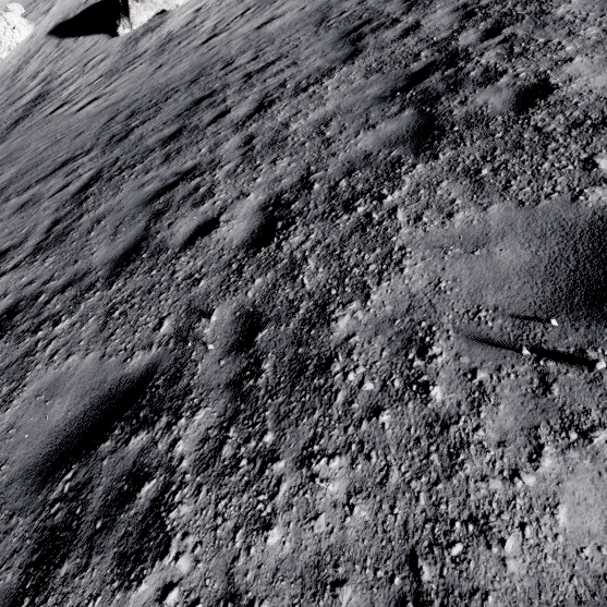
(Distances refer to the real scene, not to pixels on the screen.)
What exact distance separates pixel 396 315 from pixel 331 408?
2.67ft

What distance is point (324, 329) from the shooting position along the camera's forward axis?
9.01 ft

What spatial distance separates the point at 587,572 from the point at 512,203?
7.93ft

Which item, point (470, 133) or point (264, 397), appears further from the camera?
point (470, 133)

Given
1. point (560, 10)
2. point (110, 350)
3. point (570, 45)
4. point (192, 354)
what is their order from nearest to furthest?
1. point (192, 354)
2. point (110, 350)
3. point (570, 45)
4. point (560, 10)

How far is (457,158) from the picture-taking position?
3.45 m

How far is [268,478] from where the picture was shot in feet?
7.28

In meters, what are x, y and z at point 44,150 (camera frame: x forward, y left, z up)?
(11.39, 8.52, 5.03)

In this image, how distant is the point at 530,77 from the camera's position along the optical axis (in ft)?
12.7

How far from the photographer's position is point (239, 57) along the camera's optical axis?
10080 mm

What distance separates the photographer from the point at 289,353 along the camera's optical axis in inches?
108

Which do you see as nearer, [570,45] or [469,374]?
[469,374]

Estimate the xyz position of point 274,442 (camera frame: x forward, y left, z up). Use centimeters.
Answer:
(234, 19, -91)

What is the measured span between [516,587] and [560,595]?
0.16 meters

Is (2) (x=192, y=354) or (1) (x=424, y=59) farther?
(1) (x=424, y=59)

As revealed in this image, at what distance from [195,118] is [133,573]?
26.9 ft

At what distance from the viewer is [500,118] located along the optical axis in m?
3.60

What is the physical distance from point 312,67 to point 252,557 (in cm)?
823

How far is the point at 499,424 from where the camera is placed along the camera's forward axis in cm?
191

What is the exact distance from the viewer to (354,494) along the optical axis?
1.99m

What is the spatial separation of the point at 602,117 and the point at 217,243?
4.03 meters

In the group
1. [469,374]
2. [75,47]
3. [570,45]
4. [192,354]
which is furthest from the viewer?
[75,47]

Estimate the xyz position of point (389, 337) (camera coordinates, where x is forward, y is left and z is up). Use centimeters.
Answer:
(248, -61, -24)
